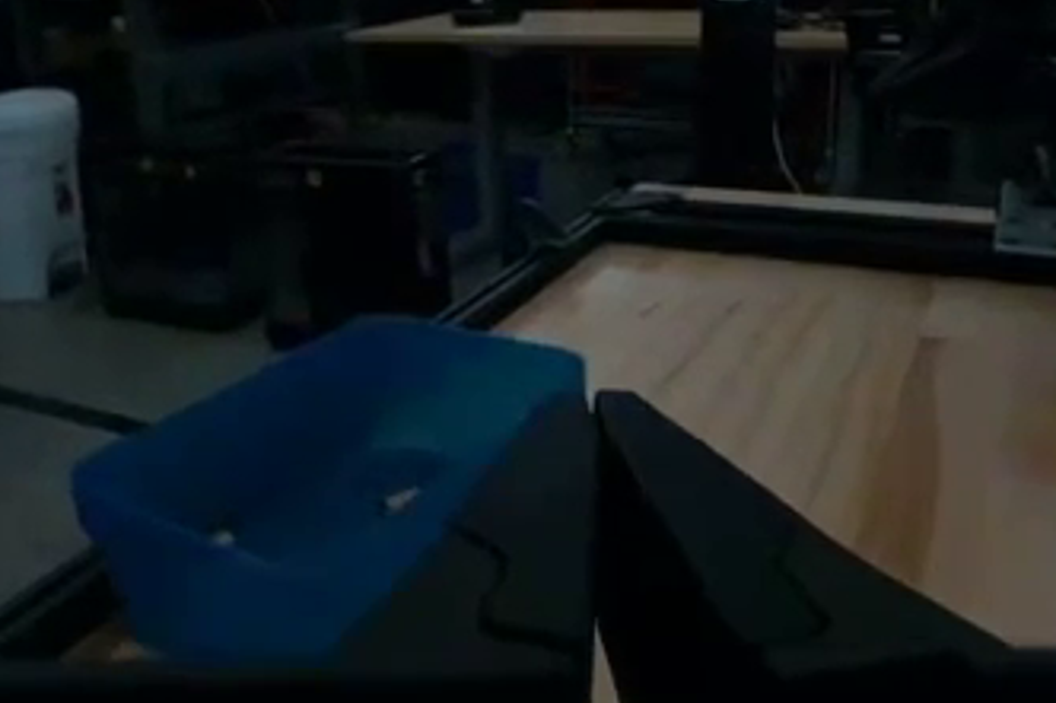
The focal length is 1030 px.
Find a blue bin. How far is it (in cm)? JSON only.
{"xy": [271, 504], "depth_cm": 44.8}
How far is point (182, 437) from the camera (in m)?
0.42
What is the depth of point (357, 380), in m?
0.46
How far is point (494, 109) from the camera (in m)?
3.55
